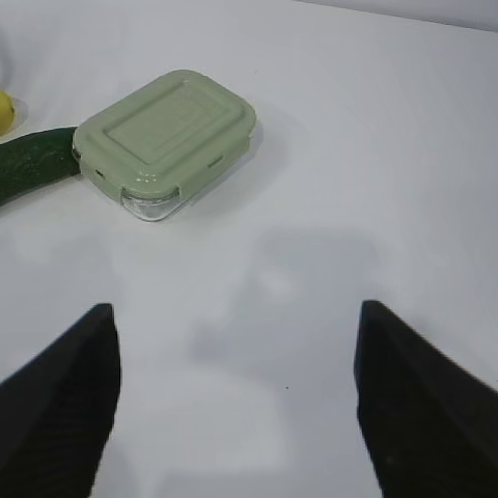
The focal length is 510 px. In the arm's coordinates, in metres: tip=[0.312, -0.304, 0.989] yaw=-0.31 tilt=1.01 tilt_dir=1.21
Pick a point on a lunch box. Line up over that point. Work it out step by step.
Lunch box: pixel (166, 140)
Going straight down, the gripper lands at: (202, 480)
Offset right in the image ≈ -0.035 m
Offset up in the image ≈ 0.234 m
Image right, in the arm's axes = (cos(yaw), sin(yaw)) = (cos(-0.31), sin(-0.31)) = (0.952, -0.305)
Image up, in the arm's axes = (-sin(yaw), cos(yaw)) = (0.305, 0.952)
Move = offset right × image right + offset up × image up = -0.035 × (0.952, -0.305) + 0.234 × (0.305, 0.952) = (0.038, 0.233) m
New position = tip + move = (0.312, -0.304) + (0.038, 0.233) = (0.350, -0.071) m
Distance to move = √(0.038² + 0.233²) = 0.236 m
Lined up already (within 0.02 m)? 0.236 ≥ 0.02, so no
